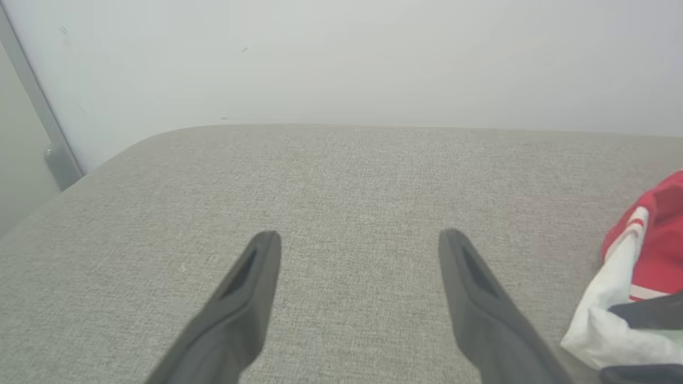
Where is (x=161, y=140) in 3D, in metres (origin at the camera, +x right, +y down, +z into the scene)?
(-0.205, -0.058, 0.477)

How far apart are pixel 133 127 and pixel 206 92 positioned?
177mm

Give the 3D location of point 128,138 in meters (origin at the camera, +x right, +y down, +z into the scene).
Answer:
(-0.392, -0.098, 0.770)

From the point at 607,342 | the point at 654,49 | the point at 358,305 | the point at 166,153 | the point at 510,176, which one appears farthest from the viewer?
the point at 654,49

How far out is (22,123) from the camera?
72.5cm

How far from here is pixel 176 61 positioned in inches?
25.98

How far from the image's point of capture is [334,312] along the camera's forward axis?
22.1 cm

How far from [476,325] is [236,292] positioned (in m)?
0.049

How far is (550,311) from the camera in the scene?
0.204 meters

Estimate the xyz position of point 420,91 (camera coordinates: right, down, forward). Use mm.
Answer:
(117, -149, 590)

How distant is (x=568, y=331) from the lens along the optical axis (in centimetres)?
18.2

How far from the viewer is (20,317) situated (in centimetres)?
25.2

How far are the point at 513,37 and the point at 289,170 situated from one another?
366 millimetres

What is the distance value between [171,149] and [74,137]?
0.483 metres

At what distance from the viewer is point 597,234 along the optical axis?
251 millimetres

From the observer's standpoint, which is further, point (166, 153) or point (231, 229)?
point (166, 153)

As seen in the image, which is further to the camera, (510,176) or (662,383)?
(510,176)

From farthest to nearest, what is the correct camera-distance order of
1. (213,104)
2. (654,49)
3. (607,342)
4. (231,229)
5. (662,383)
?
(213,104) → (654,49) → (231,229) → (607,342) → (662,383)

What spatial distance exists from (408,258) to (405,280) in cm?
1.9

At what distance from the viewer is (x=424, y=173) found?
341mm

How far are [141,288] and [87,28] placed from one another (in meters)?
0.588

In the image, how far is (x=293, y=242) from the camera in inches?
10.80

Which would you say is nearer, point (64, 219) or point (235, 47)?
point (64, 219)
